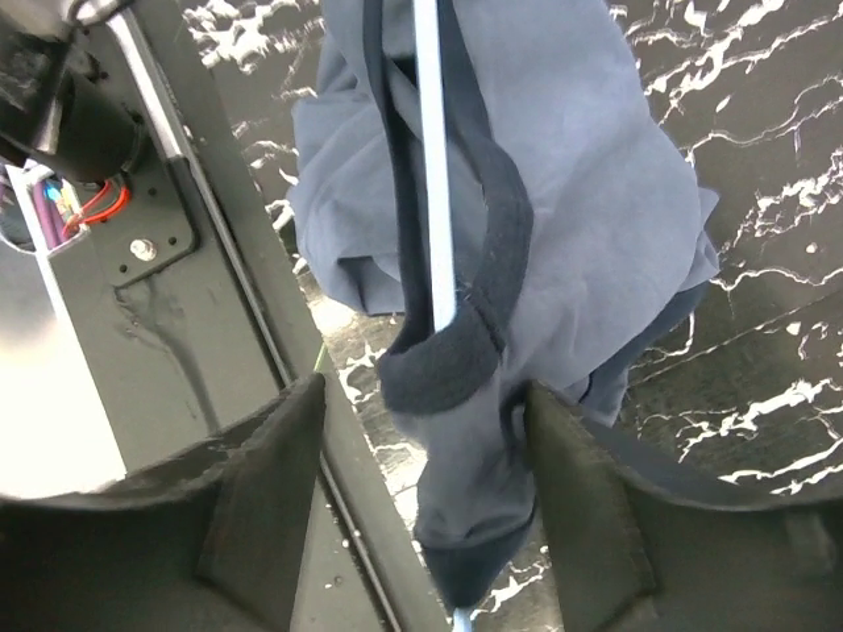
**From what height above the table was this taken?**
The camera is at 0.321 m.

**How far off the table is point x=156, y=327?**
It's 0.000 m up.

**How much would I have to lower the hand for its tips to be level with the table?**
I'd estimate 0.172 m.

